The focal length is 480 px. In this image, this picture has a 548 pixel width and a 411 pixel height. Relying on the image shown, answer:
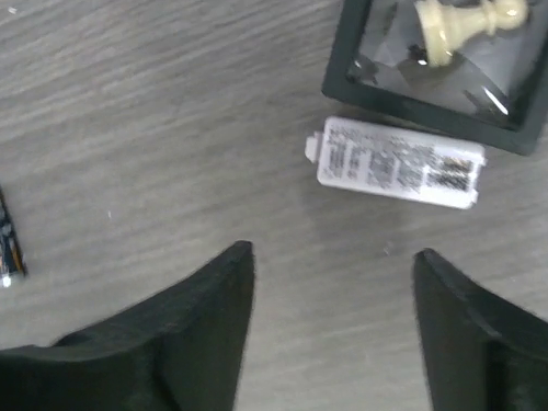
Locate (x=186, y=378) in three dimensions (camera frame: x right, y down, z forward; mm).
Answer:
(-16, 32, 90)

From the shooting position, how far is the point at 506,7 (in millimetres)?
132

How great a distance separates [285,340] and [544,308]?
0.101m

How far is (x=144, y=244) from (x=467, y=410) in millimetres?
149

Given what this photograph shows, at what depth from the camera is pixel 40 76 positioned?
0.198 meters

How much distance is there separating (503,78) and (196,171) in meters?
0.115

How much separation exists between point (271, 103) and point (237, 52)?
0.022 m

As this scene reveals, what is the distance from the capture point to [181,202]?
7.61 inches

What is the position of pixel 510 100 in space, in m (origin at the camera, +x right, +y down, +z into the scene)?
(0.075, -0.034, 0.141)

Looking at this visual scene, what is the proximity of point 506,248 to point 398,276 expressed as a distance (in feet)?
0.135

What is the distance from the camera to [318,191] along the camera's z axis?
0.177m

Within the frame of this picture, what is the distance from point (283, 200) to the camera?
0.181 metres

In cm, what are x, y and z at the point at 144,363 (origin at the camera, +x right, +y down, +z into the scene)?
(-1.9, 2.3, 7.2)

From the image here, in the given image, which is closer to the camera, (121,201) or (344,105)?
(344,105)

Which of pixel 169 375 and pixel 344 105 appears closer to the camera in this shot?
pixel 169 375

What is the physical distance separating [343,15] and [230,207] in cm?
8.3

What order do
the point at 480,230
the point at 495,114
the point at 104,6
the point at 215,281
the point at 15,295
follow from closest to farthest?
the point at 215,281 < the point at 495,114 < the point at 480,230 < the point at 104,6 < the point at 15,295

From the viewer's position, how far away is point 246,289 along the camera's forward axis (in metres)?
0.144

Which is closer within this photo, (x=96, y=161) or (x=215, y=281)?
(x=215, y=281)

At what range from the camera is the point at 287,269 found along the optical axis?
0.187 m

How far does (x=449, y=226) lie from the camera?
6.53 inches

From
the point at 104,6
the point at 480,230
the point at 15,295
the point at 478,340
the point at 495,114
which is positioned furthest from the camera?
the point at 15,295

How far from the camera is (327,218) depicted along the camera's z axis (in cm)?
17.8
